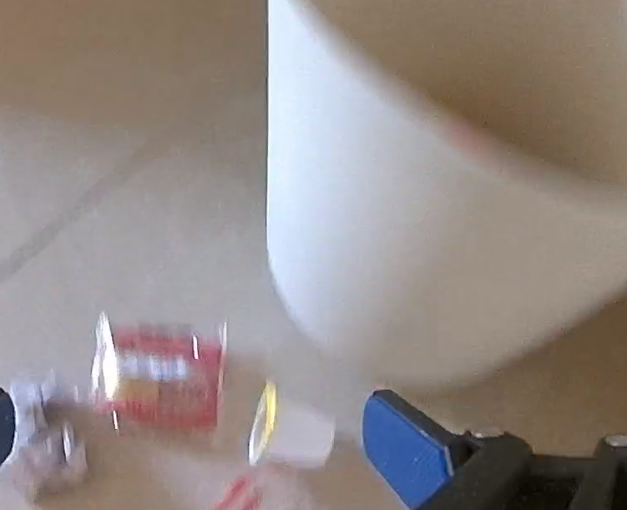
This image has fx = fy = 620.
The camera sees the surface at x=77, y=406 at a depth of 35 centimeters.
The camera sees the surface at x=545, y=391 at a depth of 40 centimeters.
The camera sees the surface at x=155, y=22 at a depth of 53 centimeters.
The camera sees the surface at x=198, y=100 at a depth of 49 centimeters.
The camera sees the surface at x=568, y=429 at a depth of 39 centimeters.
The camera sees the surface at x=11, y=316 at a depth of 39 centimeters.
